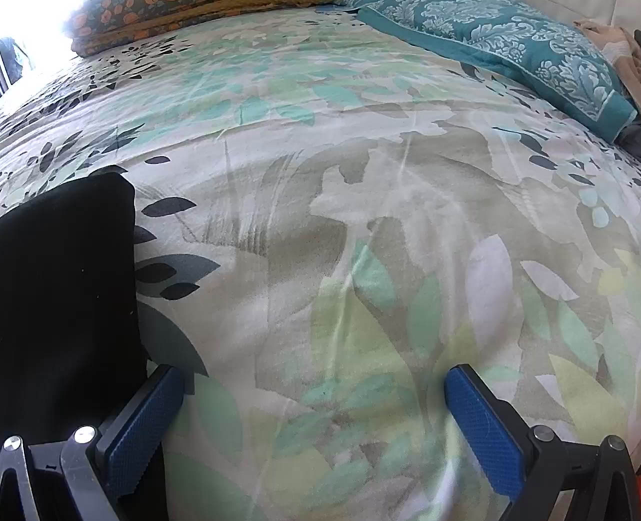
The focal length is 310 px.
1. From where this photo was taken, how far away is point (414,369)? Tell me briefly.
Depth: 0.098 meters.
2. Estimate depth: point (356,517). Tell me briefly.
I'd estimate 0.068 meters.
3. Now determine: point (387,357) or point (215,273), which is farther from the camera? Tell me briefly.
Point (215,273) is further away.
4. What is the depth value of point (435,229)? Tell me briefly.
0.137 meters or so.
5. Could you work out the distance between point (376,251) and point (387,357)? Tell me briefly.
My estimate is 0.047 meters.
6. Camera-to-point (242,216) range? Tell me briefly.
I'd say 0.144 meters.
